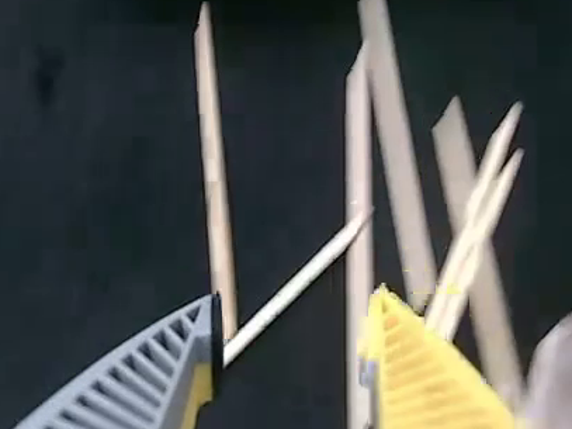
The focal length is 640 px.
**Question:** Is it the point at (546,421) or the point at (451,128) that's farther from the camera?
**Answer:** The point at (451,128)

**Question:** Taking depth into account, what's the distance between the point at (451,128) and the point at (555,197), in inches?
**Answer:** 2in

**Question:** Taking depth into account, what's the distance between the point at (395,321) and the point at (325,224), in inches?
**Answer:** 7in

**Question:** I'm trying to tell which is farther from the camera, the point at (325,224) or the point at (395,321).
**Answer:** The point at (325,224)

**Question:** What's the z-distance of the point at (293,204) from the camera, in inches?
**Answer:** 12in

